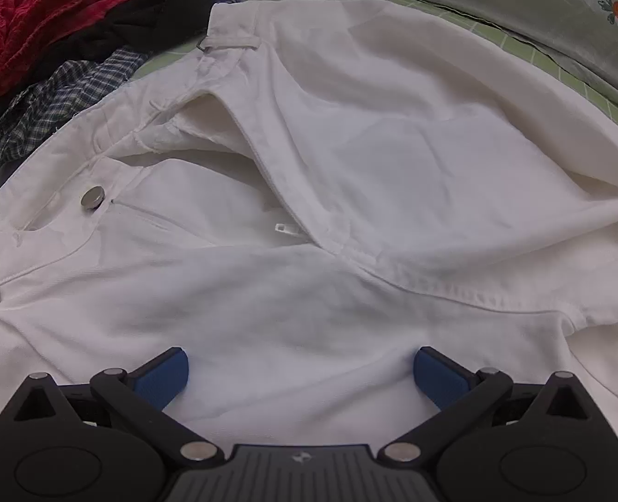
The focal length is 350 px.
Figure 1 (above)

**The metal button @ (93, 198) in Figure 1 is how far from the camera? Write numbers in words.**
seventeen centimetres

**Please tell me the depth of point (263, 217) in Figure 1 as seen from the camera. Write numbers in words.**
sixteen centimetres

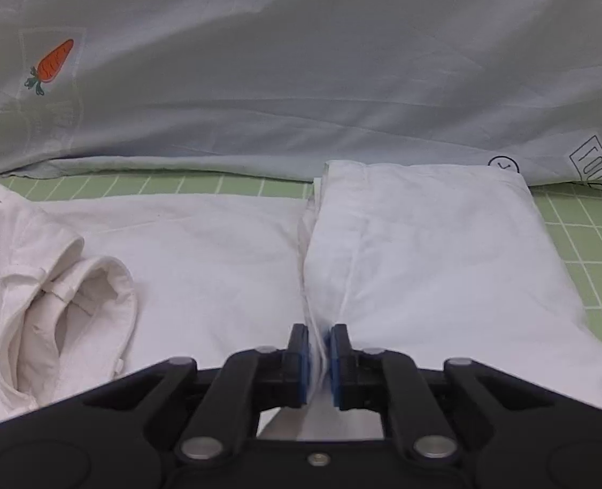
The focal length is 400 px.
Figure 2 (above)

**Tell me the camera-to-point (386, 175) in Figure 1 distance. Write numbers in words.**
seventeen centimetres

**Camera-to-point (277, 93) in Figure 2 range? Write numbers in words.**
thirty-three centimetres

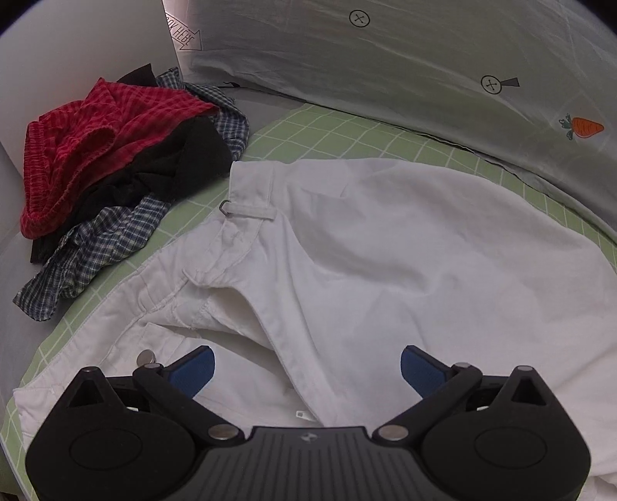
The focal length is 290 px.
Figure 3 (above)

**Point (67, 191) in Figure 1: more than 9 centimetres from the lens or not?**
yes

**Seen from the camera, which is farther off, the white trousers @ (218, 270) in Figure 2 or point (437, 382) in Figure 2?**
the white trousers @ (218, 270) in Figure 2

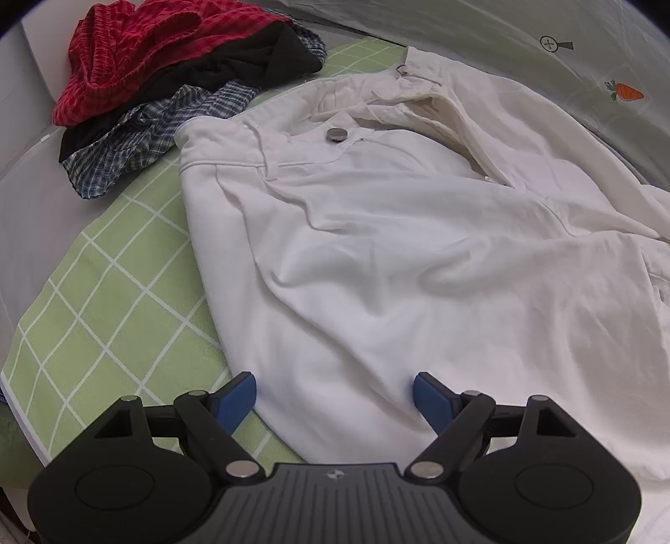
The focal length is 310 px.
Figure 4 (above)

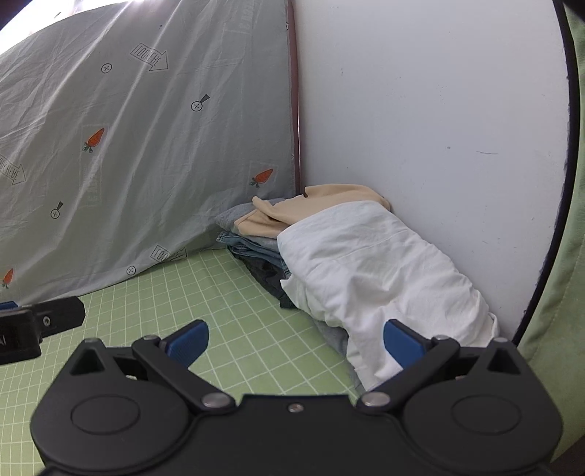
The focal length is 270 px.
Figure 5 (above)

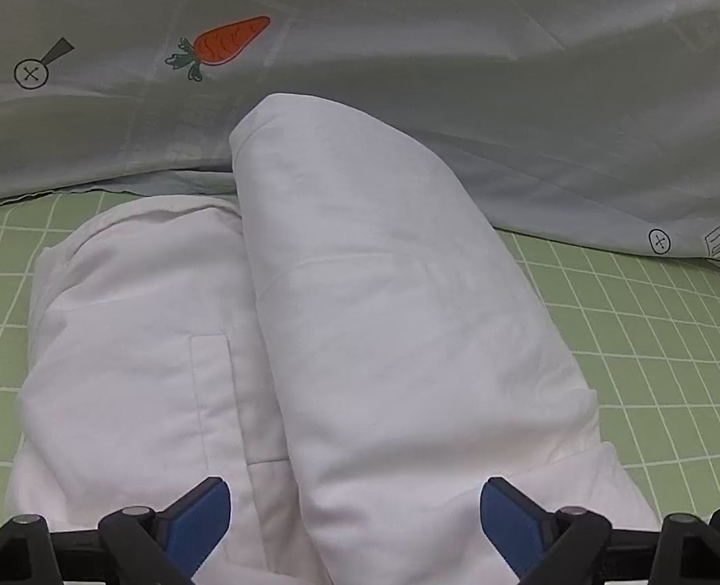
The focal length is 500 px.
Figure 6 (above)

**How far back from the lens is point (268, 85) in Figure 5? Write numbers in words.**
sixty-three centimetres

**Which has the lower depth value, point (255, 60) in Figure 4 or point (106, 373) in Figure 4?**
point (106, 373) in Figure 4

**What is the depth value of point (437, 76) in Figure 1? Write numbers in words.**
twenty centimetres

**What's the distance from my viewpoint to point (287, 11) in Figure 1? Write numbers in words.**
twenty-three centimetres

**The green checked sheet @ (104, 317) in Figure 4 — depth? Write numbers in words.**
seventeen centimetres

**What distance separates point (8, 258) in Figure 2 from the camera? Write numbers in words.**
twenty centimetres

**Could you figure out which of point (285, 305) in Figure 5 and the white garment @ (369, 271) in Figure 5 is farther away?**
point (285, 305) in Figure 5

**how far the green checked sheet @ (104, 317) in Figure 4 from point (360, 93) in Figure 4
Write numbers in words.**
twenty-eight centimetres

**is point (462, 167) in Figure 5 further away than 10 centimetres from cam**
yes

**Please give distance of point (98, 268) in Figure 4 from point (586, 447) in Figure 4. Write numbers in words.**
twenty-seven centimetres

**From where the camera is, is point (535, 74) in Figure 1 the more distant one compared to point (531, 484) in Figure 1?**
yes

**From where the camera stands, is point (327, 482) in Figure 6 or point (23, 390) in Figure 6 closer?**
point (327, 482) in Figure 6

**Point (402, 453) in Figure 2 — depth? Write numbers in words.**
five centimetres

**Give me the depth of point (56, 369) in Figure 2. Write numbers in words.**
twenty centimetres

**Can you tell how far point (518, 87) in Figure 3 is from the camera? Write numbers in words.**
twenty-three centimetres

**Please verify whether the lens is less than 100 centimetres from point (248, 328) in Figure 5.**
yes

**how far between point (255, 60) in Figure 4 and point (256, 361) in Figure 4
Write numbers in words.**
thirty centimetres

